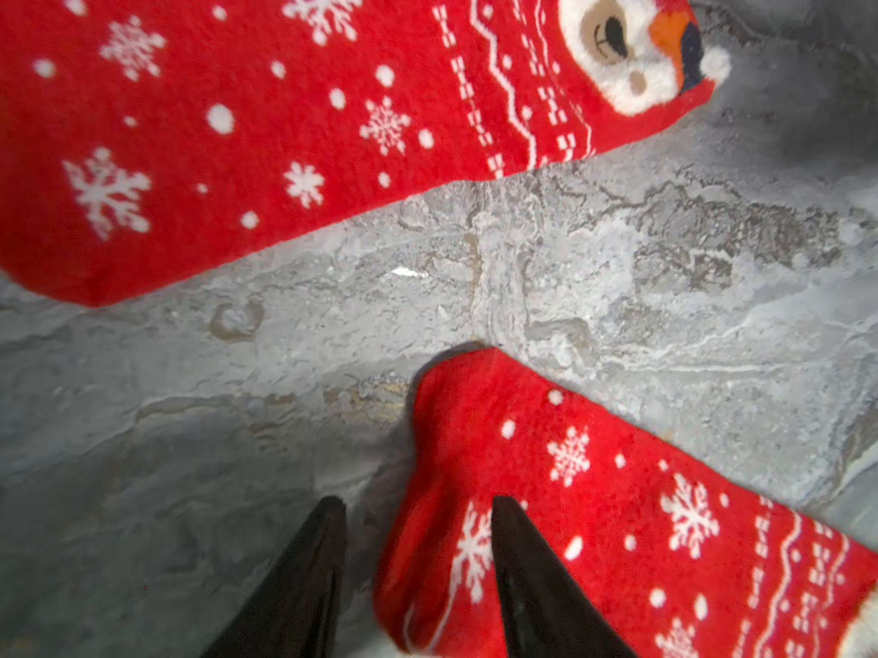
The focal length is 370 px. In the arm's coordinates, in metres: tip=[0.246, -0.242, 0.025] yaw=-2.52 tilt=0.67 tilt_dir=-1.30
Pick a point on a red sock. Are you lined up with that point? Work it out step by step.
Red sock: pixel (708, 572)
Going straight down, the gripper lands at: (410, 504)
Offset right in the picture ≈ 0.103 m
Offset up in the picture ≈ -0.028 m
Picture right, in the arm's axes = (cos(yaw), sin(yaw)) = (cos(-2.52), sin(-2.52)) = (-0.813, -0.582)
Picture up, in the arm's axes = (-sin(yaw), cos(yaw)) = (0.582, -0.813)
Move = offset right * picture right + offset up * picture up = 0.103 * (-0.813, -0.582) + (-0.028) * (0.582, -0.813) = (-0.100, -0.037) m
Target = tip + move = (0.246, -0.242) + (-0.100, -0.037) = (0.146, -0.279) m
Length of the move = sqrt((-0.100)^2 + (-0.037)^2) = 0.107 m
Lined up (within 0.02 m)? 0.107 >= 0.02, so no
